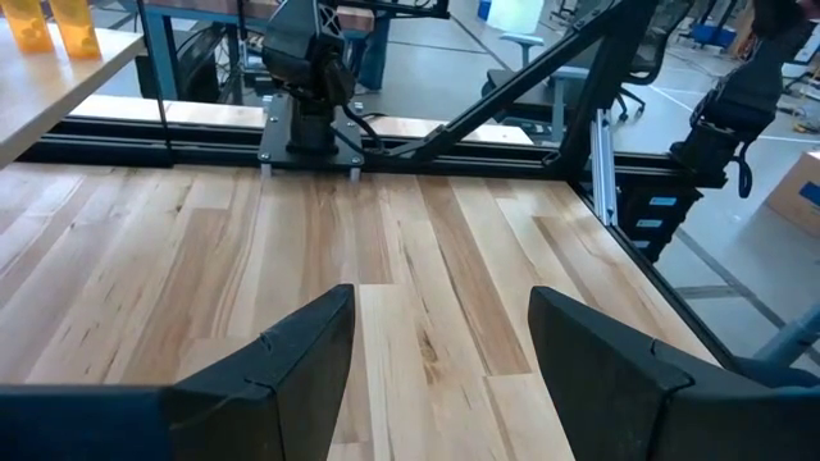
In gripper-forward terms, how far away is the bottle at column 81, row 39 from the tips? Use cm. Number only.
26.2
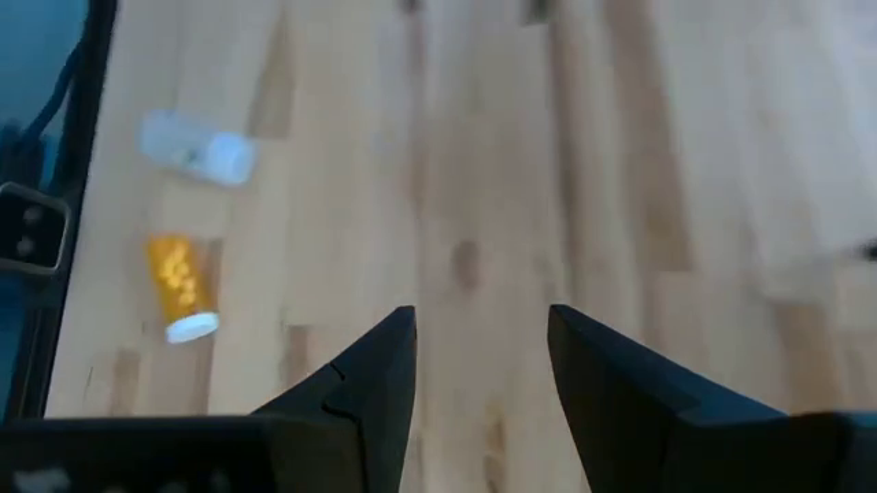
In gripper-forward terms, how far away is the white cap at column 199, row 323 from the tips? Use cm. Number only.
12.7
